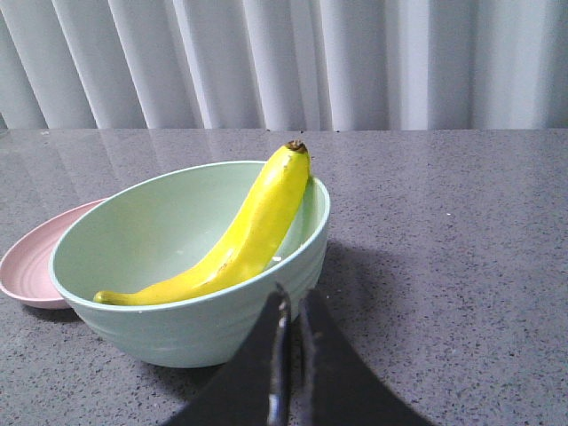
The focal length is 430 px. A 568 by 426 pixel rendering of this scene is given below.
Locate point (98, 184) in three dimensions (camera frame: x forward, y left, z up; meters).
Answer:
(0.672, 0.291, 0.030)

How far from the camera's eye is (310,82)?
0.732 meters

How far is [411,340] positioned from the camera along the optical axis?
310 millimetres

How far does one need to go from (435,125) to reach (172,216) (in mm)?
456

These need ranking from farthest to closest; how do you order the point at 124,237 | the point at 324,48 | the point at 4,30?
the point at 4,30, the point at 324,48, the point at 124,237

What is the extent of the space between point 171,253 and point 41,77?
71.0 cm

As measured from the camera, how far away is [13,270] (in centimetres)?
44.9

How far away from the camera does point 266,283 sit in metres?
0.246

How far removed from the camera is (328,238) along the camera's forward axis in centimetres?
44.2

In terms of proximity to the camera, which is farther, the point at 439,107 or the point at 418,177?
the point at 439,107

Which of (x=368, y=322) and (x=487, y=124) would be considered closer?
(x=368, y=322)

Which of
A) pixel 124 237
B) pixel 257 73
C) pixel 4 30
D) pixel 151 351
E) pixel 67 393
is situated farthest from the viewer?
pixel 4 30

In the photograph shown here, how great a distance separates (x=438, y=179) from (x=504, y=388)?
29.7 centimetres

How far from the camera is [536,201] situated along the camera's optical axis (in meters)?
0.448

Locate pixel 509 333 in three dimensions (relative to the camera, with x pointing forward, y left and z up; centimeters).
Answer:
(30.3, -15.4, -9.0)

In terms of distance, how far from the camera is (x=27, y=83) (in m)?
0.931

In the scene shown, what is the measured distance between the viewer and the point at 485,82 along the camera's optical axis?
63.3 centimetres

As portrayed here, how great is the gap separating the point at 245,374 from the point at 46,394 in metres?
0.309

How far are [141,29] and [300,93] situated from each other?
30.6cm

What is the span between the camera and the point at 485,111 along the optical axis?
0.653 meters

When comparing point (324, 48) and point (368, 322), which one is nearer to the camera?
point (368, 322)

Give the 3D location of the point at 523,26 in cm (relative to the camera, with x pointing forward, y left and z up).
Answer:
(57.2, -30.7, 23.2)

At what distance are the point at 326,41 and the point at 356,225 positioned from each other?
35.6 cm
